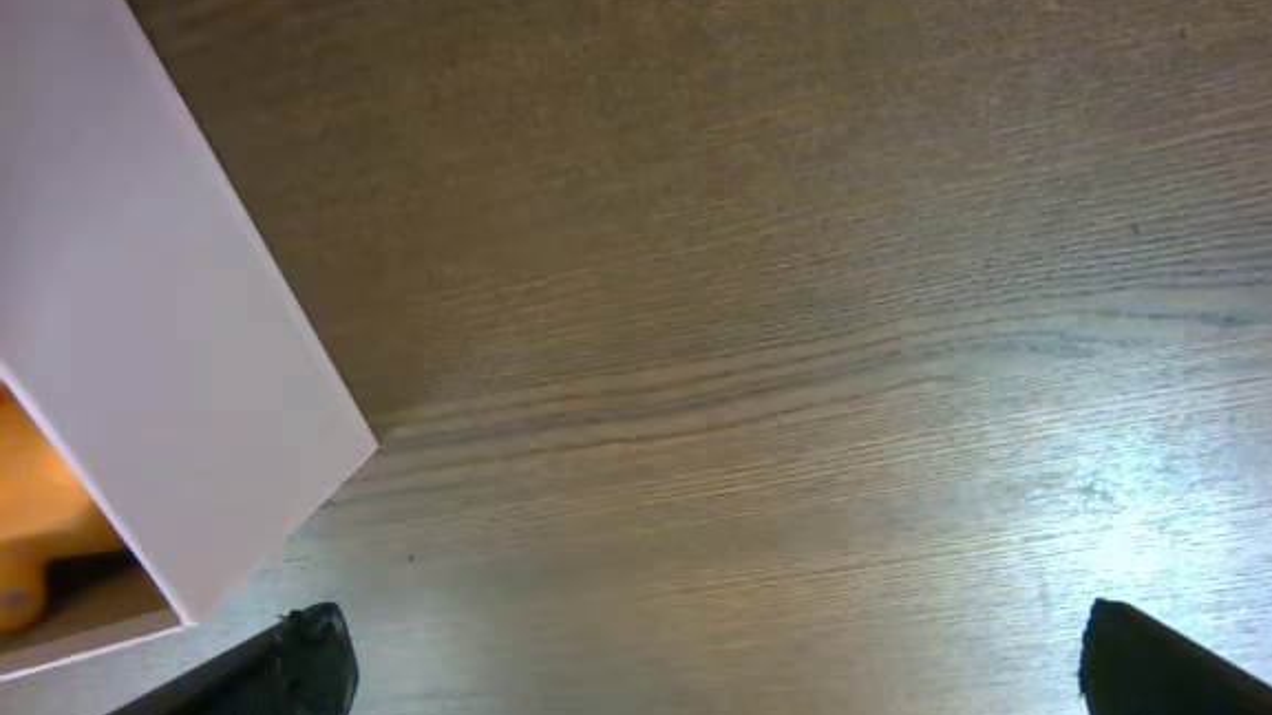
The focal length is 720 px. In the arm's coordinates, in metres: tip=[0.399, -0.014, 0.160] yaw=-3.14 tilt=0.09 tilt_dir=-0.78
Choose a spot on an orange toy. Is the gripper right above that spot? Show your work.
Orange toy: at (56, 526)
Spot straight below the gripper: (732, 307)
Error right in the picture ≈ -0.218 m
Error up in the picture ≈ -0.062 m
Picture right, in the arm's axes = (cos(yaw), sin(yaw)) = (cos(-3.14), sin(-3.14)) = (-1.000, -0.002)
Picture up, in the arm's axes = (-sin(yaw), cos(yaw)) = (0.002, -1.000)
Move = error right · picture right + error up · picture up = -0.218 · (-1.000, -0.002) + (-0.062) · (0.002, -1.000) = (0.218, 0.062) m
Goal = tip + move = (0.399, -0.014) + (0.218, 0.062) = (0.617, 0.048) m
Distance to move = √(0.218² + 0.062²) = 0.227 m
Lined up (within 0.02 m)? 0.227 ≥ 0.02, so no
